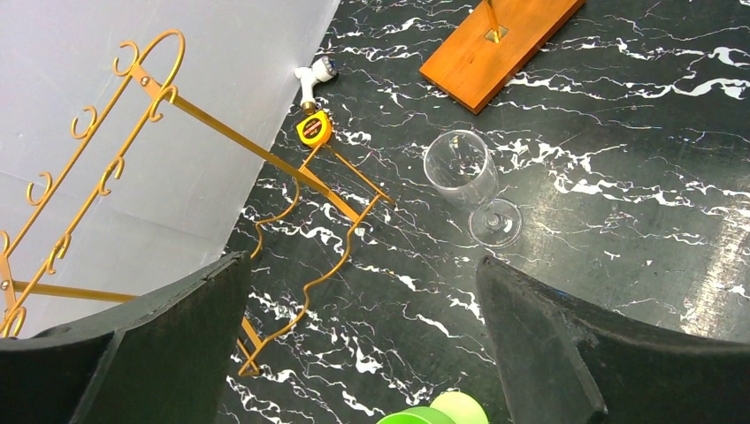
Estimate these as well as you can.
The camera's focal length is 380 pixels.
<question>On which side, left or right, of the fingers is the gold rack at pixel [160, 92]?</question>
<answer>Left.</answer>
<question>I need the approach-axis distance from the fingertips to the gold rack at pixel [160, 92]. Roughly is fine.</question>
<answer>20 centimeters.</answer>
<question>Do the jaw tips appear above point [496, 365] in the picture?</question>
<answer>Yes.</answer>
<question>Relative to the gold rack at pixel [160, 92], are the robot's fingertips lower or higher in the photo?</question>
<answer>Lower.</answer>
